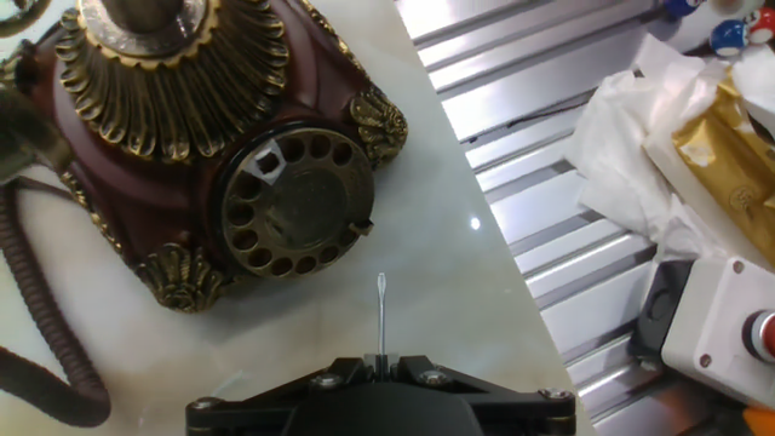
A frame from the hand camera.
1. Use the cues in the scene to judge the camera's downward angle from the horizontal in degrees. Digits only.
79
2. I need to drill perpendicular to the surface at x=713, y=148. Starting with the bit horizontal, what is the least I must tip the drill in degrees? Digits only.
76
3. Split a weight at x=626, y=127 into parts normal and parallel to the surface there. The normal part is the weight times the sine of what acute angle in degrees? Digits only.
53
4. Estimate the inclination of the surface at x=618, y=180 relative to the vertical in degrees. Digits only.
79
